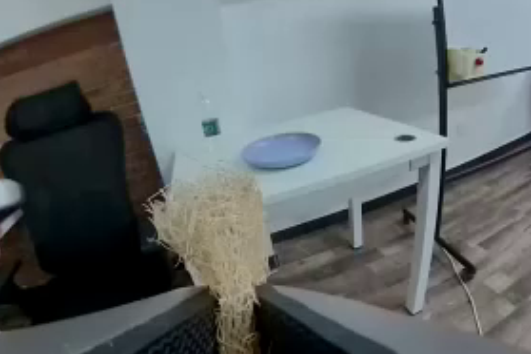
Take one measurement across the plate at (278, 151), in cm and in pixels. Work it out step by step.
Actual size ≈ 23.9 cm
Opposite edges: (240, 156), (318, 147)
Size in the image = √((318 - 240)² + (156 - 147)²) = 79 px
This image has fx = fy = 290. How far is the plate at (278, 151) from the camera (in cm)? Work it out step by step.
Distance from the camera = focal length · actual size / size in the image = 290 · 23.9 / 79 = 87.7 cm
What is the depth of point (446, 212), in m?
1.42
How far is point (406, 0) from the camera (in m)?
1.44
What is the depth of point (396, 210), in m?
1.57
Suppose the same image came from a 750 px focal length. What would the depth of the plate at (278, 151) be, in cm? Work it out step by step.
Distance from the camera = focal length · actual size / size in the image = 750 · 23.9 / 79 = 226.9 cm
